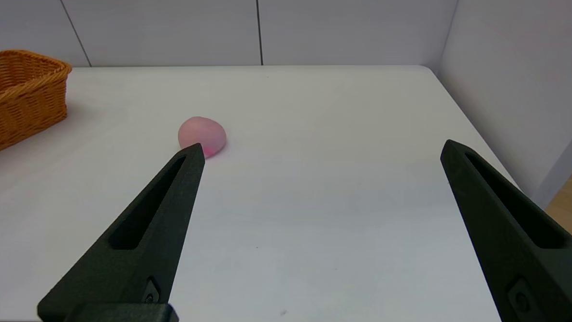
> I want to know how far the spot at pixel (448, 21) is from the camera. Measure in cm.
61.4 cm.
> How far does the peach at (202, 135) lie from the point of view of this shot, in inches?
15.8 in.
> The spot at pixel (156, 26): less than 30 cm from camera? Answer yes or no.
No.
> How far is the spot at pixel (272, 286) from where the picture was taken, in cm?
28.4 cm.
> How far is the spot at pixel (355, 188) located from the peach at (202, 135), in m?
0.204 m.
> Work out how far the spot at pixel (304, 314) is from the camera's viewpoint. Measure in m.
0.264 m.
